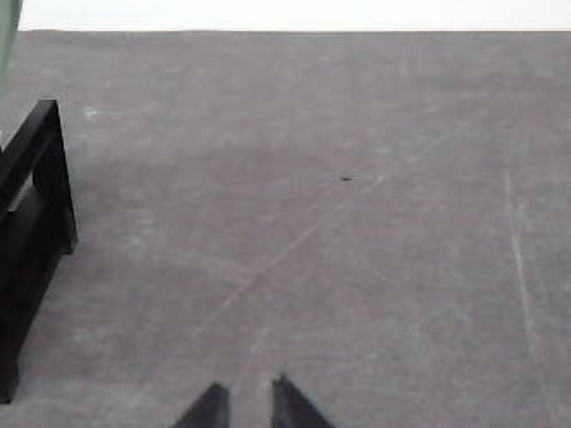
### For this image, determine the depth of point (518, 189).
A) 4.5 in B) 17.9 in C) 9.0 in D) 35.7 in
B

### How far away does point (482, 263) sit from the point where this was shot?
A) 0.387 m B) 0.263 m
A

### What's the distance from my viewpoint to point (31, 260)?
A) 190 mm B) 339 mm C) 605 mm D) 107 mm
B

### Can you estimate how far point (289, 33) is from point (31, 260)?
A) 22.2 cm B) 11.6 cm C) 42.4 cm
C

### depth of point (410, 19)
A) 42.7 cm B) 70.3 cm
B

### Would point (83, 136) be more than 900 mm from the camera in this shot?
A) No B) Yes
A

